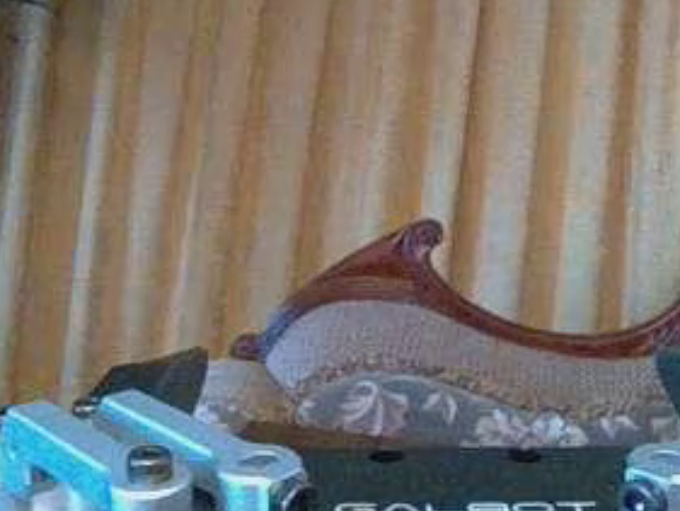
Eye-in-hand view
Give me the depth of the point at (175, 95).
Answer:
237.1 centimeters
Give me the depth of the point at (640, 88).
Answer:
224.9 centimeters
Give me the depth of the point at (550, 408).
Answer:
162.2 centimeters
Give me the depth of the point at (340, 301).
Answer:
182.6 centimeters
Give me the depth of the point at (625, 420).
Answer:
158.8 centimeters
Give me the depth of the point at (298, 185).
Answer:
236.0 centimeters
